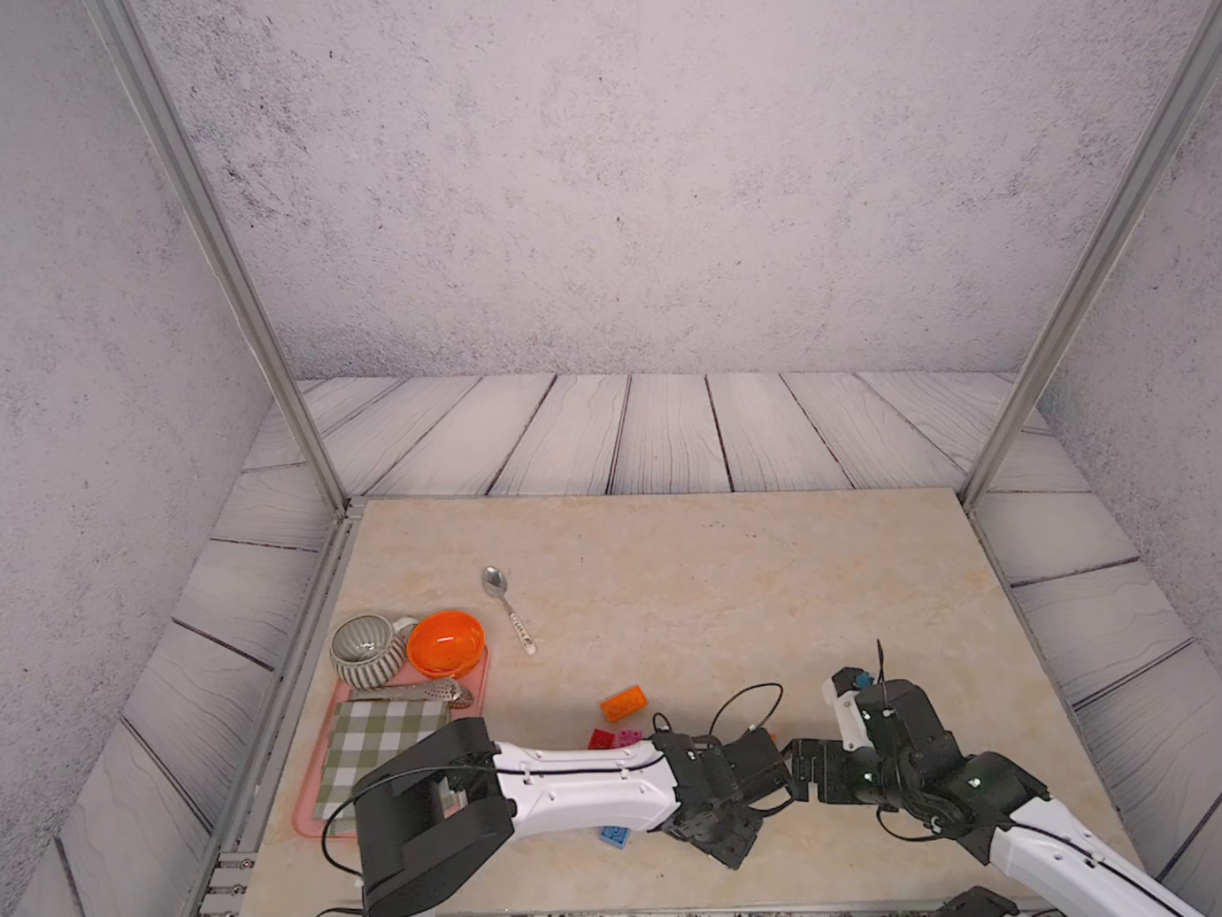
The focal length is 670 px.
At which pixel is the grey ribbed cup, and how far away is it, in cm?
(368, 650), 101.5 cm
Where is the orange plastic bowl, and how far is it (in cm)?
(444, 644), 99.9 cm
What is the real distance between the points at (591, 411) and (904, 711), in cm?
71.4
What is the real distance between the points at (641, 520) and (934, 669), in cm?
53.4
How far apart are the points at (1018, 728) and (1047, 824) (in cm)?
47.5
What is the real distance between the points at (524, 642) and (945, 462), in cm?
82.8
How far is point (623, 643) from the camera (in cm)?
104.1
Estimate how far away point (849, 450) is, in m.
1.205
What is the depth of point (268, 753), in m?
0.944
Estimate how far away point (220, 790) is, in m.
0.920
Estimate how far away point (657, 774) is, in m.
0.576
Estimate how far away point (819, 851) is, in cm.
83.8
